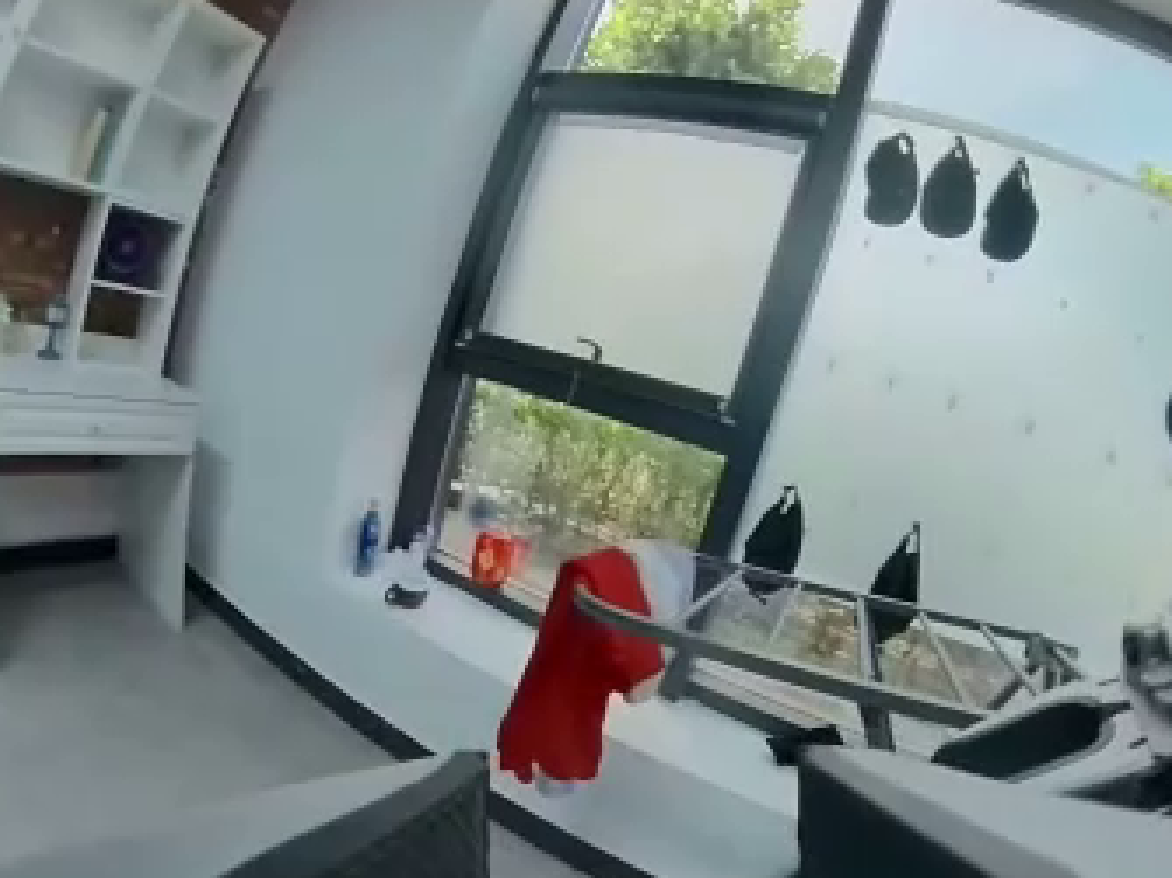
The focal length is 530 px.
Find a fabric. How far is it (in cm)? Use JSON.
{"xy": [582, 662], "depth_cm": 66.7}
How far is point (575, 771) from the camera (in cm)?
70.8
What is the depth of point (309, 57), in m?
1.334
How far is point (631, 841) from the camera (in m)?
1.051
